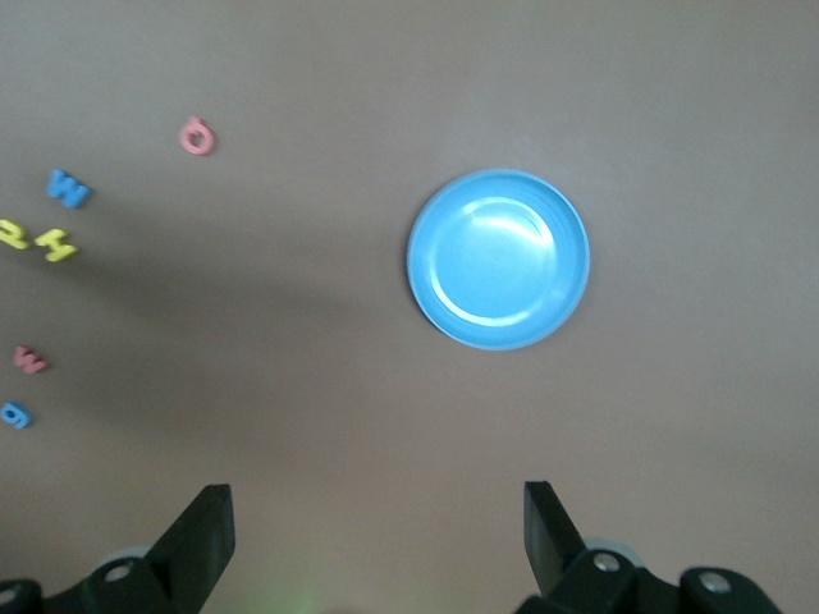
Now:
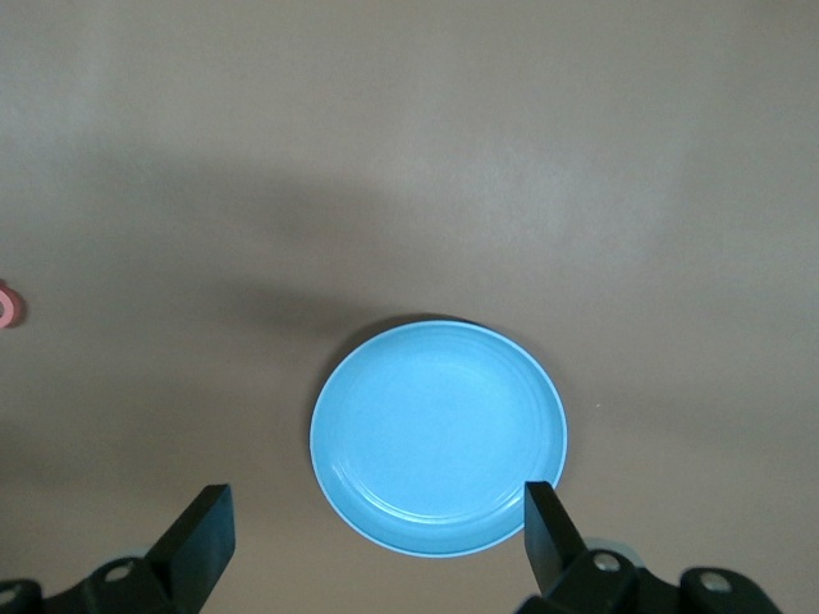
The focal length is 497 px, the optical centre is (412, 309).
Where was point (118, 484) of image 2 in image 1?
[262, 280]
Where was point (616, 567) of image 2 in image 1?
on the gripper
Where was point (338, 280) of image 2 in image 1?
[440, 141]
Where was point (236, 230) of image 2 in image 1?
[373, 98]
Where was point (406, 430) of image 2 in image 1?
[475, 255]
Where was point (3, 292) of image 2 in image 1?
[206, 127]
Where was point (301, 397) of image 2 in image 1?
[403, 225]
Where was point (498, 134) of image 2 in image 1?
[563, 46]
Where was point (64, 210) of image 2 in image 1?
[256, 73]
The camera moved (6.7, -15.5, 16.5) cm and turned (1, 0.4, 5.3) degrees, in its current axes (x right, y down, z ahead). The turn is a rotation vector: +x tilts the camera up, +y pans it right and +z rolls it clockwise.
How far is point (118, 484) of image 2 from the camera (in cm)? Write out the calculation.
In image 1: (262, 280)
Lens distortion: small
Without the rotation = (262, 280) rotated by (-1, -0.4, -5.3) degrees = (257, 303)
Shift in y = 303 - 484 = -181 px
Pixels from centre = 303 - 309 = -6 px
Depth = (focal length * move down - pixels from centre * move ahead) / shift = (497 * (-15.5) - (-6) * 16.5) / (-181) = (-7703.5 - (-99)) / (-181) = -7604.5 / (-181) = 42.0 cm
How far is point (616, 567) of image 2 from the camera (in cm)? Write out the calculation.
In image 1: it moves with the camera, so can't triangulate
Estimated depth: about 10.2 cm
